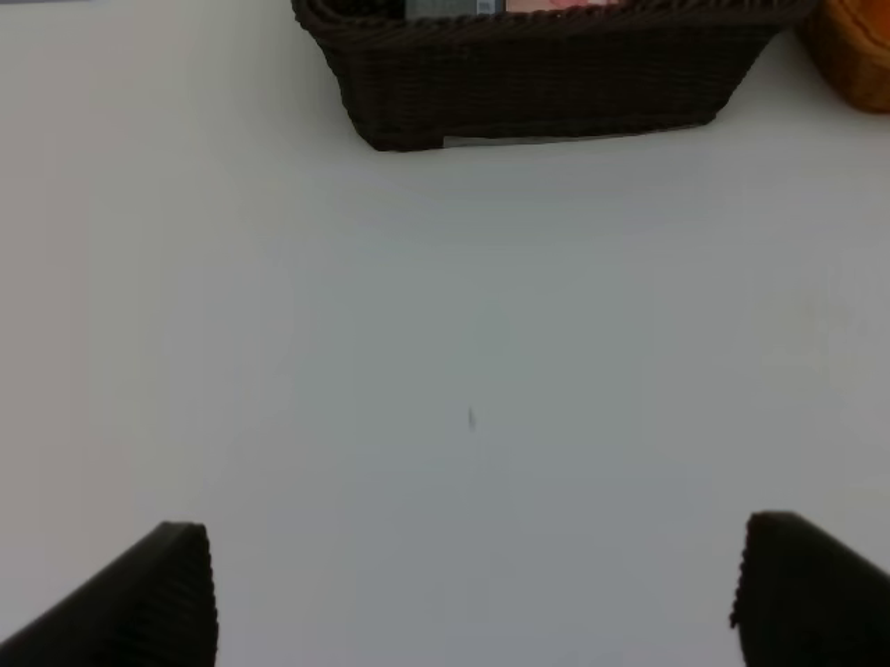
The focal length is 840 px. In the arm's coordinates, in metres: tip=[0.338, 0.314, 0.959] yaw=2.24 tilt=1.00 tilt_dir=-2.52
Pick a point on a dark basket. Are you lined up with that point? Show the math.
Dark basket: at (543, 85)
Going straight down, the gripper lands: below the image
Error right in the image ~ 0.067 m
Error up in the image ~ 0.355 m
Image right, in the arm's axes = (cos(yaw), sin(yaw)) = (cos(2.24), sin(2.24)) = (-0.620, 0.784)
Image up, in the arm's axes = (-sin(yaw), cos(yaw)) = (-0.784, -0.620)
Move = error right * image right + error up * image up = 0.067 * (-0.620, 0.784) + 0.355 * (-0.784, -0.620) = (-0.320, -0.168) m
New position = tip + move = (0.338, 0.314) + (-0.320, -0.168) = (0.018, 0.146) m
Distance to move = sqrt((-0.320)**2 + (-0.168)**2) = 0.361 m
Lined up (within 0.02 m)? 0.361 >= 0.02, so no
